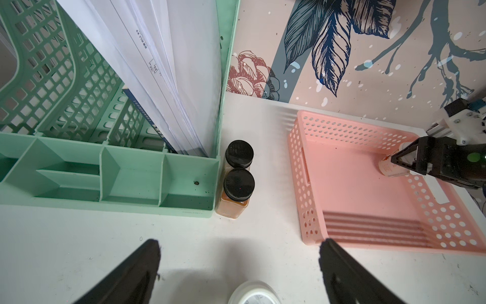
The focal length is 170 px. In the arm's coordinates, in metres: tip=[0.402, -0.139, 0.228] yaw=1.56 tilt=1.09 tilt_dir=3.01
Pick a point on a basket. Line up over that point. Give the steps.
Basket: pixel (358, 207)
Spot straight below the gripper: (208, 264)
Offset right in the image ≈ 0.318 m
Offset up in the image ≈ 0.102 m
Image right, in the arm's axes = (cos(yaw), sin(yaw)) = (cos(1.56), sin(1.56)) = (0.011, 1.000)
Image up, in the arm's axes = (-sin(yaw), cos(yaw)) = (-1.000, 0.011)
Move = offset right × image right + offset up × image up = 0.318 × (0.011, 1.000) + 0.102 × (-1.000, 0.011) = (-0.099, 0.319) m
Goal = tip + move = (0.402, -0.139) + (-0.099, 0.319) = (0.303, 0.180) m
Distance to move = √((-0.099)² + 0.319²) = 0.334 m
Already lined up (within 0.02 m)? 0.334 ≥ 0.02, so no
